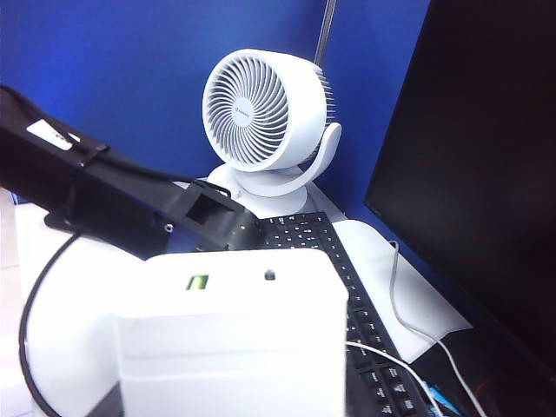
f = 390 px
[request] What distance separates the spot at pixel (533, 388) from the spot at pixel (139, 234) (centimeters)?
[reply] About 54.5 cm apart.
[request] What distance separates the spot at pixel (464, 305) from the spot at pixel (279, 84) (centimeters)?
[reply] About 44.6 cm apart.
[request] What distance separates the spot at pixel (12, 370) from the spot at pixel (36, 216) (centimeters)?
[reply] About 27.4 cm apart.
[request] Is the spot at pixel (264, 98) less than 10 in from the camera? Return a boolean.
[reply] false
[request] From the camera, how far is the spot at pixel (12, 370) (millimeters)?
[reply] 532 mm from the camera.
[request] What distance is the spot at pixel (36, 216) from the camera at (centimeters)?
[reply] Maybe 70.0 cm.
